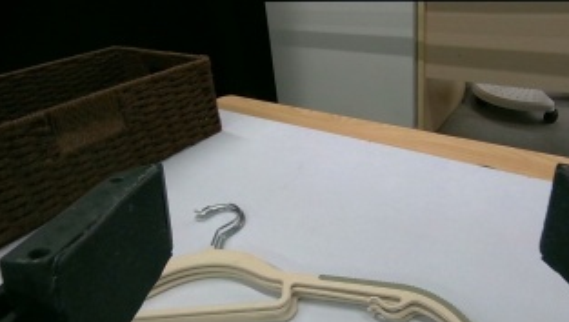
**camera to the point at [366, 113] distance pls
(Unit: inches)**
I'd say 68.6 in.

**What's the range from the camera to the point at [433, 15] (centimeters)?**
The point at [433, 15] sits about 141.0 cm away.

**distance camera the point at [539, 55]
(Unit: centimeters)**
123.9 cm, roughly.

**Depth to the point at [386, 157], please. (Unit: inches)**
About 19.3 in.

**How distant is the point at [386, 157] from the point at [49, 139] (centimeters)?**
Looks like 38.5 cm.

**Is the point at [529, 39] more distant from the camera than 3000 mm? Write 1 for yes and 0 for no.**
0

